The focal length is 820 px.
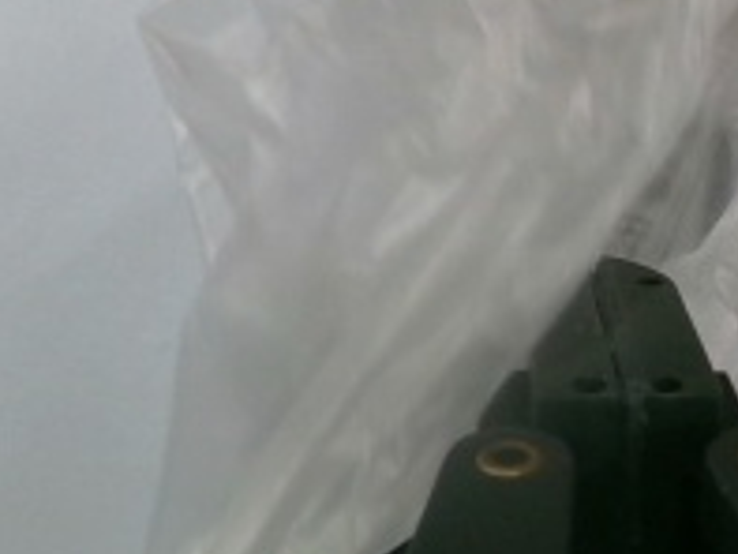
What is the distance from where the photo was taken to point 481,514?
0.210ft

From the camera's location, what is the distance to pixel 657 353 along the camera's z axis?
8.4 centimetres

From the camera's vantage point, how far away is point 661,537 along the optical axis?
75 millimetres

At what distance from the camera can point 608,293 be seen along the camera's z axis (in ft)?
0.336

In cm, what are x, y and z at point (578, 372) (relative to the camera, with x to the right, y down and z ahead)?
(2.2, 1.0, 8.2)

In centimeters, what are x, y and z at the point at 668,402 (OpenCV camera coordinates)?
(2.9, 1.2, 7.6)

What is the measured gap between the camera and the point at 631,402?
7.7cm

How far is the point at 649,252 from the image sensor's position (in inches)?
5.24

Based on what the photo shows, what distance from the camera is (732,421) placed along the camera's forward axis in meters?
0.079

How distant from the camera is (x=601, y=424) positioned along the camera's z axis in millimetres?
77

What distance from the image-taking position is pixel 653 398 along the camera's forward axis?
7.6 cm
